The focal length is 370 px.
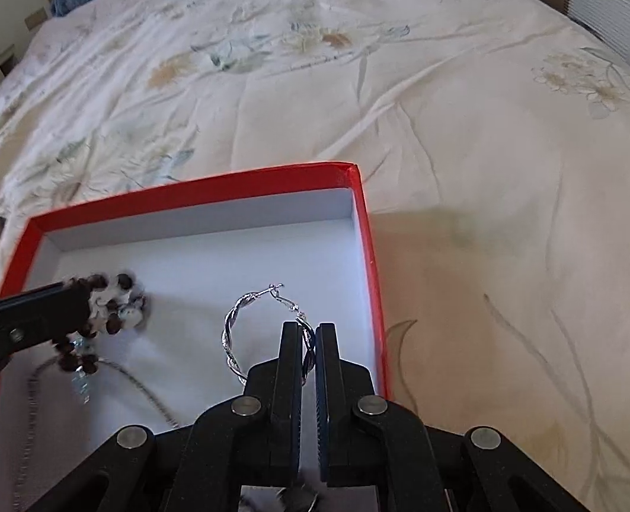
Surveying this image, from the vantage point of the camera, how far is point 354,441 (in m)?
0.072

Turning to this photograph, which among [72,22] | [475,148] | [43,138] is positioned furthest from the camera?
[72,22]

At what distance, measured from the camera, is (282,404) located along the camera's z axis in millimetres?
83

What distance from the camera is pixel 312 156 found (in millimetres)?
216

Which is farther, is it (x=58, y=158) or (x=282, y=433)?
(x=58, y=158)

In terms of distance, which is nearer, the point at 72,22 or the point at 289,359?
the point at 289,359

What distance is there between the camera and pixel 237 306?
0.170m

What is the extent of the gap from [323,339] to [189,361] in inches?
3.27

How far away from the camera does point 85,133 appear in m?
0.332

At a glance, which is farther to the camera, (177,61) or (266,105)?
(177,61)

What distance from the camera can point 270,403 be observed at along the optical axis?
83mm

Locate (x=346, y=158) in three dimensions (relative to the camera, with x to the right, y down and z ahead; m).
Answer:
(0.019, -0.057, 0.209)

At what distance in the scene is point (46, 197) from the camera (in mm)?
269

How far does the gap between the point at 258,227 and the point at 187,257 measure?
0.141 feet

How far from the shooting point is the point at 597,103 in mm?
191

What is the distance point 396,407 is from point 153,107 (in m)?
0.347

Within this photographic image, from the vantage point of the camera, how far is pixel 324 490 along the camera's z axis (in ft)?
0.394

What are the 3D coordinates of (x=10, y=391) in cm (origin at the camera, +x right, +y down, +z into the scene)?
(-17.5, 8.1, 14.5)

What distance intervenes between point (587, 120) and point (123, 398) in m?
0.323

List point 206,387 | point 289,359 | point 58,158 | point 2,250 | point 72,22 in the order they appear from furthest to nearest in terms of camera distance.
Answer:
point 72,22 > point 58,158 > point 2,250 > point 206,387 > point 289,359

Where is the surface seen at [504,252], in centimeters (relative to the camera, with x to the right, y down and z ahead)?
(8.9, -0.1, 15.5)

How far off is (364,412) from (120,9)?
50.59 inches

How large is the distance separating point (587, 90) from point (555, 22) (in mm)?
202
